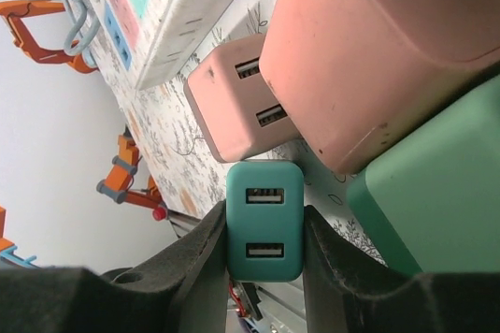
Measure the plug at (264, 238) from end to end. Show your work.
Physical size: about 3.9 cm
Endpoints: (264, 161), (264, 281)
Size in pixels = 281 - 161 = 120 px
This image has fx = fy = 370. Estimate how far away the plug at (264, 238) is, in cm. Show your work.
Depth = focal length * physical size / size in pixels = 370 * 3.9 / 120 = 12.0 cm
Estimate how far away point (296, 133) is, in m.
0.132
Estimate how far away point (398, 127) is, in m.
0.069
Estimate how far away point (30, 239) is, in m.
0.616
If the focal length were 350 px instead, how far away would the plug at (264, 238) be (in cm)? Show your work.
Depth = focal length * physical size / size in pixels = 350 * 3.9 / 120 = 11.4 cm
